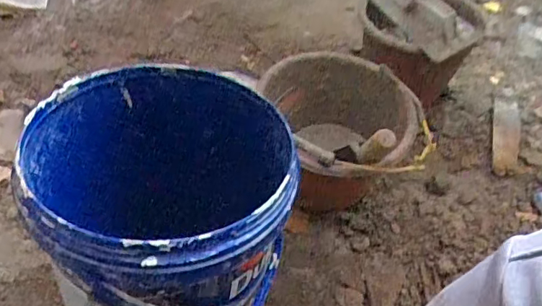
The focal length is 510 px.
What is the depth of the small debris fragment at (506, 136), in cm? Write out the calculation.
Opposite edges: (504, 97), (502, 176)
Physical size ≈ 16.9 cm
Size in the image = √((504 − 502)² + (176 − 97)²) = 79 px
Depth = focal length × physical size ÷ size in the image = 510 × 16.9 ÷ 79 = 109.1 cm
